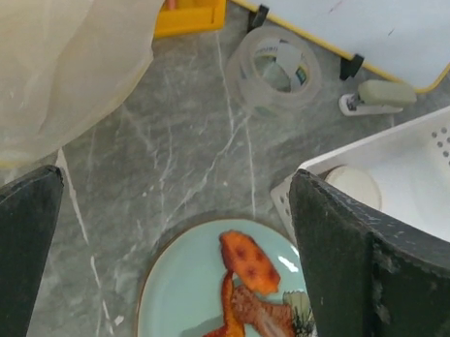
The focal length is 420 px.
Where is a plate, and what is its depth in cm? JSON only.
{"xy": [178, 305], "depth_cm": 40.1}
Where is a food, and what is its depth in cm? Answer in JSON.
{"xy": [247, 261], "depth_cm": 41.6}
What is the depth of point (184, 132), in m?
0.482
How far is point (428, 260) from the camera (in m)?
0.069
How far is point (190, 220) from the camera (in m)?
0.444
